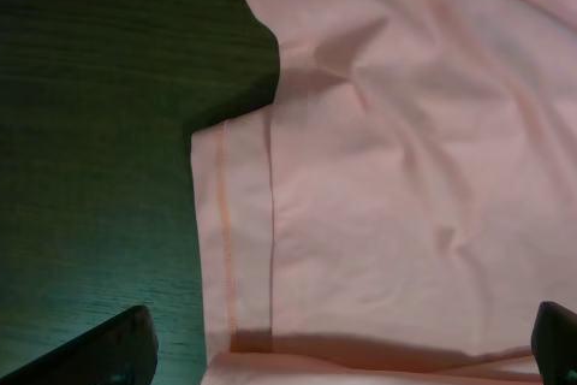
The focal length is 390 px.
> Should the jaws be shifted right to match up with the pink cloth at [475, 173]? (Y/N)
Y.
> How much does the wrist need to advance for the fingertips to be even with the pink cloth, in m? A rough figure will do.
0.13 m.
